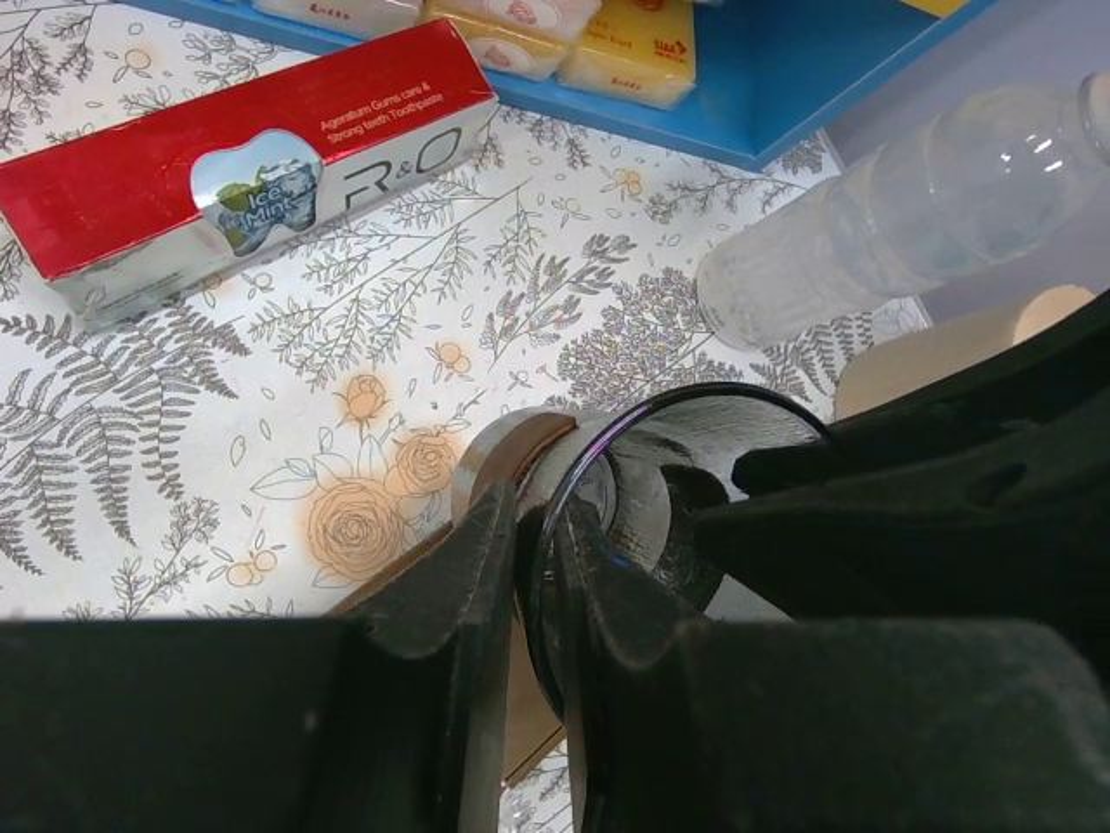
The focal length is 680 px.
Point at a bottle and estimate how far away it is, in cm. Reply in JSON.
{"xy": [968, 191], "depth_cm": 24.1}
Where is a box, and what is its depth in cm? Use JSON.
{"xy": [202, 183], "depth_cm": 24.0}
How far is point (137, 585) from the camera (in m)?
0.254
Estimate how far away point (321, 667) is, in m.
0.034
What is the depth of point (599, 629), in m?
0.073
